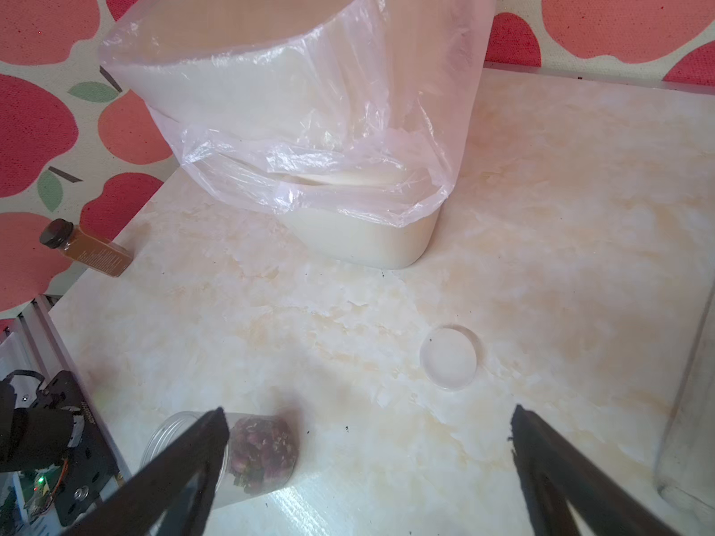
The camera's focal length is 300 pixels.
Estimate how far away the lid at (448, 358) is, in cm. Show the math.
Physical size ≈ 6.2 cm
Endpoints: (437, 385), (463, 327)
Apparent size = sqrt((463 - 437)^2 + (385 - 327)^2) = 64 px
Depth = focal length * physical size / apparent size = 300 * 6.2 / 64 = 29.1 cm
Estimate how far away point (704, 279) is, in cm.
27.3
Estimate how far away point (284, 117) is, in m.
0.162
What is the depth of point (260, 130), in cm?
17.2
